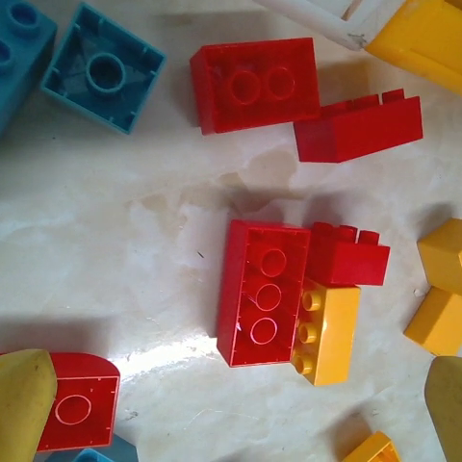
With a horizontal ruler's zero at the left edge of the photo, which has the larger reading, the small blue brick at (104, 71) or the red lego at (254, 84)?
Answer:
the red lego
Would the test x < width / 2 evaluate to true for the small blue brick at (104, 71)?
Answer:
yes
